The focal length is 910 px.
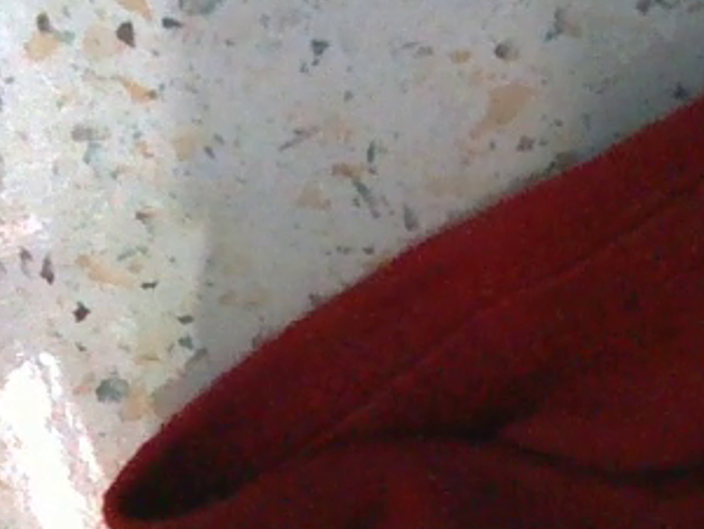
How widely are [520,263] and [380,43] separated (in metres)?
0.02

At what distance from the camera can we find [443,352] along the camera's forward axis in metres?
0.08

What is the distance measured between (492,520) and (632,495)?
0.044 ft

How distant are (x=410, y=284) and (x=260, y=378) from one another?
0.053ft

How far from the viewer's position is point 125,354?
0.09 meters

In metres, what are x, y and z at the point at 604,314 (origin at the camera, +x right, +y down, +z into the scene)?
(0.022, 0.004, 0.079)

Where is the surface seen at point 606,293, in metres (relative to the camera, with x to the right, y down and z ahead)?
(0.022, 0.003, 0.079)

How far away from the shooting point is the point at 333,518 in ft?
0.27

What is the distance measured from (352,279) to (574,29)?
29 millimetres

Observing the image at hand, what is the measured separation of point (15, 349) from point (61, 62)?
1.05 inches

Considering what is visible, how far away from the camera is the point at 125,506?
0.285 feet

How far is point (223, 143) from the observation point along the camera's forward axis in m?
0.08

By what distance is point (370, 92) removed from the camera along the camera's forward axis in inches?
3.05

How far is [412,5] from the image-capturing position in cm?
7.5

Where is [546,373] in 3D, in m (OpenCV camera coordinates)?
(0.018, 0.010, 0.082)

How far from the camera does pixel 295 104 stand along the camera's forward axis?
7.8 centimetres

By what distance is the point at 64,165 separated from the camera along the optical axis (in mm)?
79

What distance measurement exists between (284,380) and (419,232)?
0.02 metres
